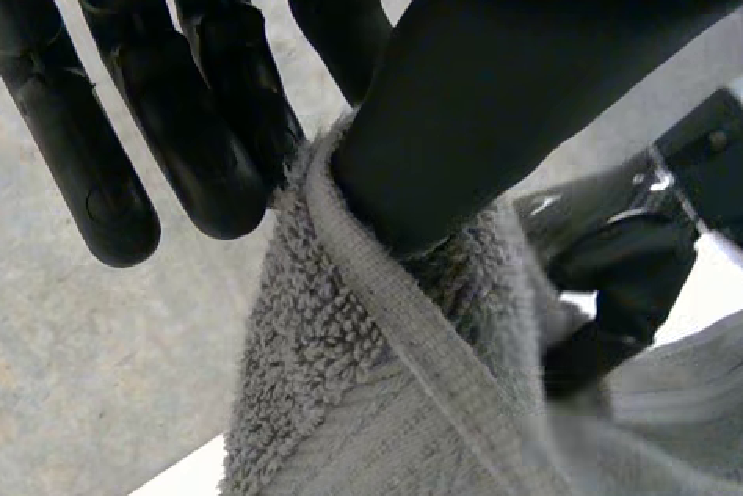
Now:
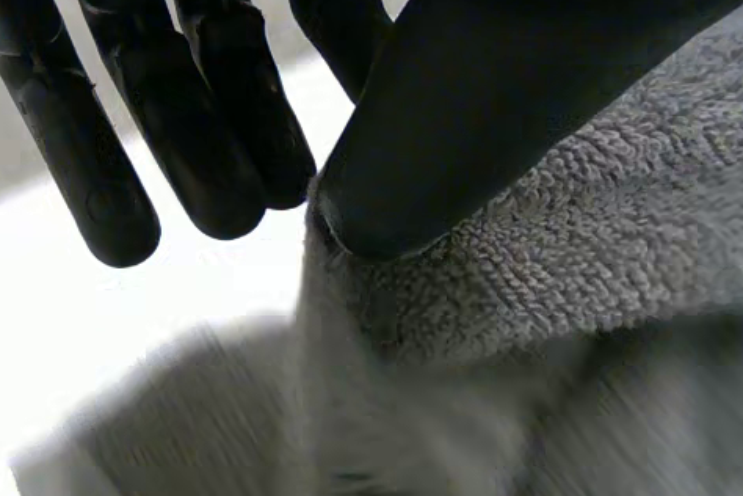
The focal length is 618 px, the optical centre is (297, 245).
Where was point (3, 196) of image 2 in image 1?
out of view
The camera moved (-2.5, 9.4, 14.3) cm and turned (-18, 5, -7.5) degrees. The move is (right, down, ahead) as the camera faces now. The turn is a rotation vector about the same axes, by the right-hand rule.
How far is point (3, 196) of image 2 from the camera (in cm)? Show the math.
In image 1: out of view, so can't triangulate
Depth by eye ≈ 60.1 cm
